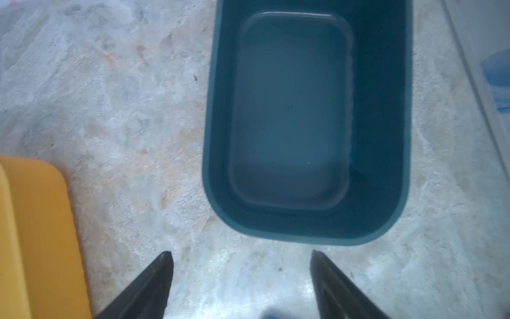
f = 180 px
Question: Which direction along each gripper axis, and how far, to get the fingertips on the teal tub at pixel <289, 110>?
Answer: Right 59 millimetres, up 40 millimetres, forward 152 millimetres.

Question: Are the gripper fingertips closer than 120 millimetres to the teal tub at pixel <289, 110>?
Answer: No.

